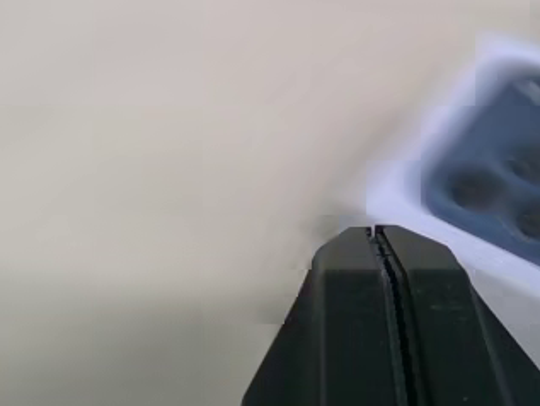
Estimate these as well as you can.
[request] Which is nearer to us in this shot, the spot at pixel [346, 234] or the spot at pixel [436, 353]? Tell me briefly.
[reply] The spot at pixel [436, 353] is the nearer one.
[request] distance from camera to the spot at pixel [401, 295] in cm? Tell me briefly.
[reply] Close to 7.2 cm.
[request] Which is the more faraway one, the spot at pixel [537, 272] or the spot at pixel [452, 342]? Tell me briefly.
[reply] The more distant is the spot at pixel [537, 272].
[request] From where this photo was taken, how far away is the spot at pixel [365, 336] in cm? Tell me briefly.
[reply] Approximately 6.7 cm.
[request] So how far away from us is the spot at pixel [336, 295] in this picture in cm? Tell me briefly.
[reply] I'd say 7.2 cm.
